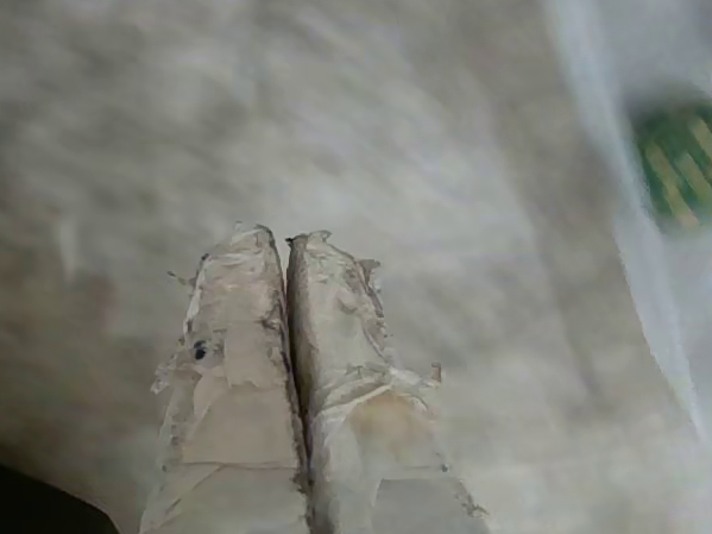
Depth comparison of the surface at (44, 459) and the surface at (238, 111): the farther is the surface at (44, 459).
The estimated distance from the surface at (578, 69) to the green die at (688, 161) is 3.3 inches.
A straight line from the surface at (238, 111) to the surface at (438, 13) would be 4.3 inches long.
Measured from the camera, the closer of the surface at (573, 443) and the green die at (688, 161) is the green die at (688, 161).
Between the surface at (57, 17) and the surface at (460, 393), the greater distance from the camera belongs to the surface at (460, 393).
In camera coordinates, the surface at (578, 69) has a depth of 16.6 inches.
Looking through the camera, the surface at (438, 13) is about 15.7 inches away.
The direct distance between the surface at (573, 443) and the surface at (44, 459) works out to 13.7 inches.
